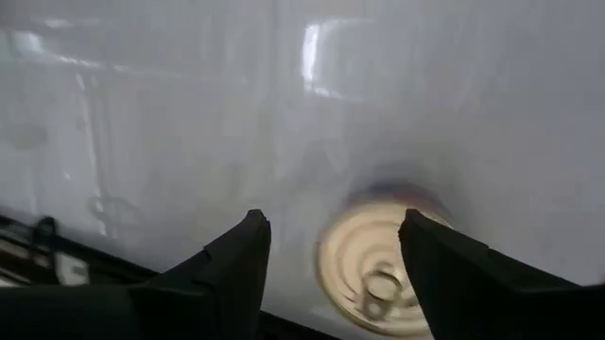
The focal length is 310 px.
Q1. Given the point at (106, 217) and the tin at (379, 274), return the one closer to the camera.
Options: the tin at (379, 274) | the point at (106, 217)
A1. the tin at (379, 274)

